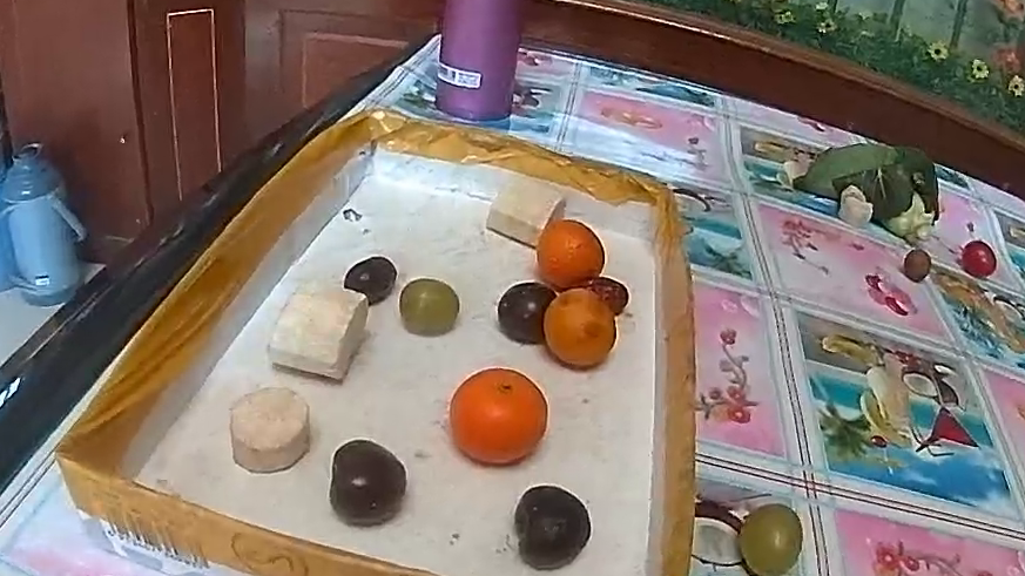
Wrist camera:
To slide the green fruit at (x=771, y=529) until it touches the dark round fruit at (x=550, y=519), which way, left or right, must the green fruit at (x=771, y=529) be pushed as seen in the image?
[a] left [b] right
[a] left
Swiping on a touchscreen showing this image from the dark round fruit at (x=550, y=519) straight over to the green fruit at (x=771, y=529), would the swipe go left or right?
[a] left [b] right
[b] right
